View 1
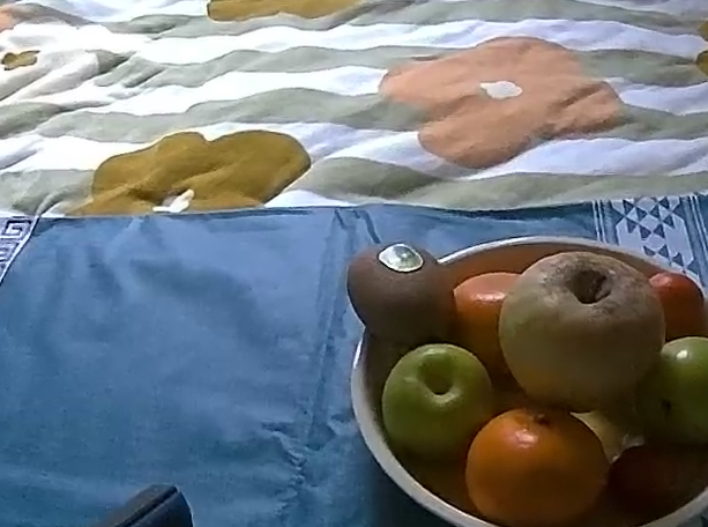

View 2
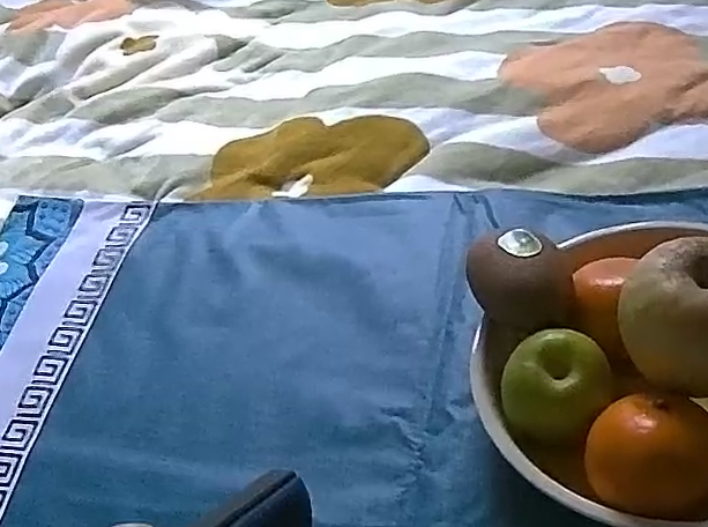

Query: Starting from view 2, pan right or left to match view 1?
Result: right
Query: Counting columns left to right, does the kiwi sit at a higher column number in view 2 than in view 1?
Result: yes
